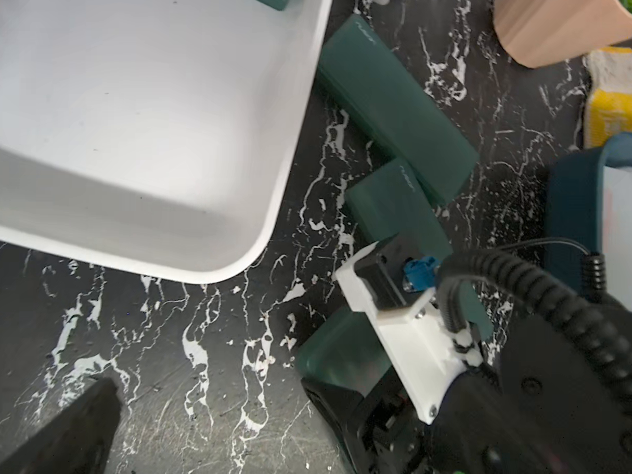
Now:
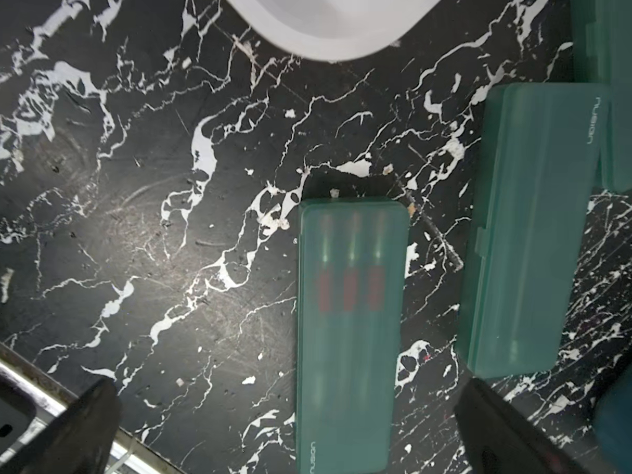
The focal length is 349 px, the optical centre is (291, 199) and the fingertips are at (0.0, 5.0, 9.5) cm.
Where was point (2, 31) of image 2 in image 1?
[31, 367]
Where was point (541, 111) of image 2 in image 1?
[376, 190]
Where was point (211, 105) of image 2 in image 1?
[185, 319]
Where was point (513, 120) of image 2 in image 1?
[364, 204]
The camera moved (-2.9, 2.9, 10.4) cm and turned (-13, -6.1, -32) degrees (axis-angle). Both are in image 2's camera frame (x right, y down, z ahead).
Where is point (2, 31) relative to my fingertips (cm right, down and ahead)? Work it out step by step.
Same point in image 1: (31, 367)
Lens distortion: small, but non-square pixels can throw off triangulation
Depth by eye ≈ 18.5 cm
Right of the camera ≈ -15.3 cm
Down from the camera ≈ -8.4 cm
Offset = (right, down, depth) − fingertips = (-15.3, -8.4, 18.5) − (0.0, 5.0, 9.5) = (-15.3, -13.4, 9.0) cm
Would the fingertips close on that exact spot? no
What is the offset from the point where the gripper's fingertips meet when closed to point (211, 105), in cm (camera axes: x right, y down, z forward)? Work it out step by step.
Same point in image 1: (185, 319)
Lens distortion: small, but non-square pixels can throw off triangulation
Depth by eye ≈ 20.9 cm
Right of the camera ≈ -4.8 cm
Down from the camera ≈ -5.3 cm
Offset = (right, down, depth) − fingertips = (-4.8, -5.3, 20.9) − (0.0, 5.0, 9.5) = (-4.8, -10.3, 11.4) cm
Would the fingertips close on that exact spot? no
